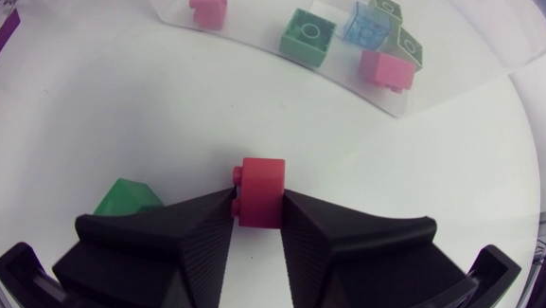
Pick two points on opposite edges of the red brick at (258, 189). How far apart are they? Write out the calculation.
Real size ≈ 3.3 cm
Opposite edges: (256, 228), (260, 158)
Size in the image = sqrt((260 - 256)^2 + (228 - 158)^2) = 70 px
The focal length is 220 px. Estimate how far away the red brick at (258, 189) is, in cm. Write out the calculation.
Distance = focal length * real size / size in the image = 220 * 3.3 / 70 = 10.4 cm
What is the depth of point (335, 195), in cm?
12.5
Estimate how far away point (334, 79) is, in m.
0.15
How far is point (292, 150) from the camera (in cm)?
13.2
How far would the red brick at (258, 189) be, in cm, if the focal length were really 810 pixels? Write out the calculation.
Distance = focal length * real size / size in the image = 810 * 3.3 / 70 = 38.2 cm
